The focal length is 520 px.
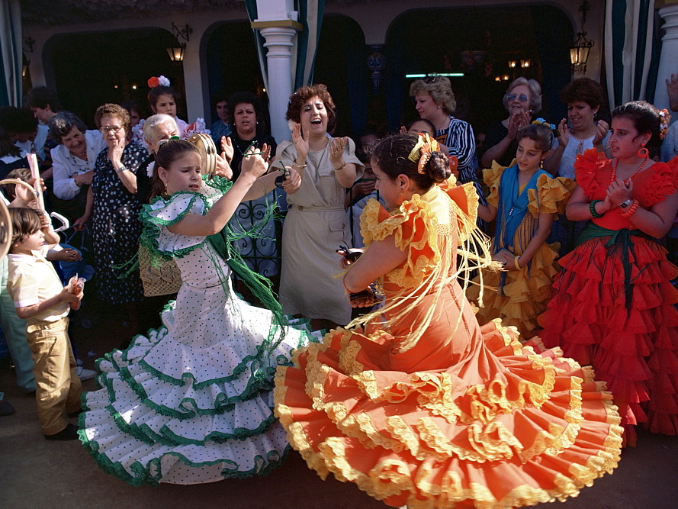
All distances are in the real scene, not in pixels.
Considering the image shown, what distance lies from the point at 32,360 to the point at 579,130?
4.47 m

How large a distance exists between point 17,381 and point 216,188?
2.40 metres

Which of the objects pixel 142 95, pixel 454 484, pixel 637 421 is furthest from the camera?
pixel 142 95

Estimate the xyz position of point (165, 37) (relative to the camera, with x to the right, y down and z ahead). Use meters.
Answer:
(-3.61, -4.50, 10.86)

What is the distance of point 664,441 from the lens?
300 cm

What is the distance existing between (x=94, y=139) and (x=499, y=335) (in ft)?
13.8

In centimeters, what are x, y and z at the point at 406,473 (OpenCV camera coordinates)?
(23, 76, 179)

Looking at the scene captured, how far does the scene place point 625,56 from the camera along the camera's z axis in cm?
473

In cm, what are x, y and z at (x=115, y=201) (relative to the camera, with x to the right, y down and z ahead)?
(-169, -40, 398)

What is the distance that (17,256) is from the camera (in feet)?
10.3

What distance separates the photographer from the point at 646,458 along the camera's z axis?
2866 millimetres

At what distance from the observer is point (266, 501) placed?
2.69 metres

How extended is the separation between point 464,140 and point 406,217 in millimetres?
2539

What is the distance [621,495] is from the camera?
261cm

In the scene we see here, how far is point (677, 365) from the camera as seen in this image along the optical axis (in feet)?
9.60

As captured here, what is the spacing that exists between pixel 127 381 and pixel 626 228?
2.93 metres

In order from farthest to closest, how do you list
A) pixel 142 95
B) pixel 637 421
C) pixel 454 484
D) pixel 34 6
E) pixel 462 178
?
pixel 142 95, pixel 34 6, pixel 462 178, pixel 637 421, pixel 454 484

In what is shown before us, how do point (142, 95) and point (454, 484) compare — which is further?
point (142, 95)

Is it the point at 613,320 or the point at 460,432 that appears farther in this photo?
the point at 613,320

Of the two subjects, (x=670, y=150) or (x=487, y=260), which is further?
(x=670, y=150)

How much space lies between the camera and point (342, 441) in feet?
6.37

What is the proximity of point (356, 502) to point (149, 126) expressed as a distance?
272cm

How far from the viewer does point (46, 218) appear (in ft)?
11.1
